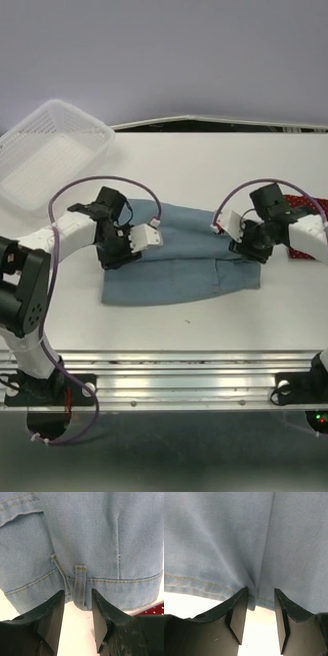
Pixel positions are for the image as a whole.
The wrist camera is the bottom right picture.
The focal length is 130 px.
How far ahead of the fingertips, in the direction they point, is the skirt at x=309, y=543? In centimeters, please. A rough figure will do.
around 2 centimeters

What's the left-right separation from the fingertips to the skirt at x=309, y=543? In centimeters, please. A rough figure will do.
right 5 centimeters

